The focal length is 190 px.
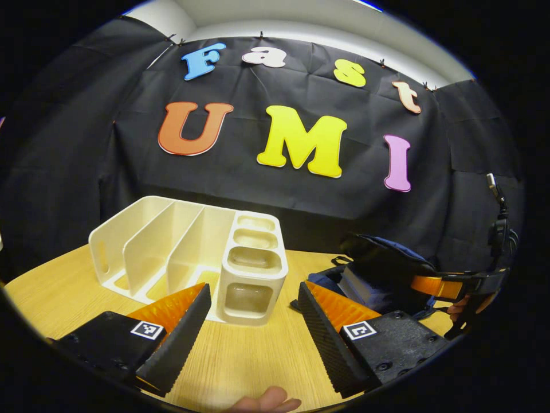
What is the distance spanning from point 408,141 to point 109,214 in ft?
4.837

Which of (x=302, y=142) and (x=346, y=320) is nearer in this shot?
(x=346, y=320)

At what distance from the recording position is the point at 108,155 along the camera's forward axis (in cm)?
50.5

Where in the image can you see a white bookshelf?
(192, 252)

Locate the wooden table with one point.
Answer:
[250,355]

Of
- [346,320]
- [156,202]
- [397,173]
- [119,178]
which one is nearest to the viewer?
[346,320]

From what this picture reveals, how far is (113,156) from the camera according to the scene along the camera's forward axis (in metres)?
0.520

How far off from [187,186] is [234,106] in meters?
0.392

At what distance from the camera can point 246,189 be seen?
2.079 ft

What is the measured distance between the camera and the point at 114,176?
1.771ft

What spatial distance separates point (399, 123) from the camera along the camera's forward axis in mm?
708

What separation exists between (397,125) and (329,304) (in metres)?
1.015

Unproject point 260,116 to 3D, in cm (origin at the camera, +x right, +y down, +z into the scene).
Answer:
(-4.9, -38.6, 61.5)

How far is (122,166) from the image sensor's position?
545 millimetres

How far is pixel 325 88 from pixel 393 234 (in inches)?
32.31

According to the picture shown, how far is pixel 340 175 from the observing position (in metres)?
0.681

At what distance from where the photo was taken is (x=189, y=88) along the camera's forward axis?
55.8cm

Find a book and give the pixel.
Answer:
[360, 289]

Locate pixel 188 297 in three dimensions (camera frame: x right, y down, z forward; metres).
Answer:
(-0.056, 0.068, 0.098)

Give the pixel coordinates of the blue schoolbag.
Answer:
(381, 269)

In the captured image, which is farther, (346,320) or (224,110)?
(224,110)
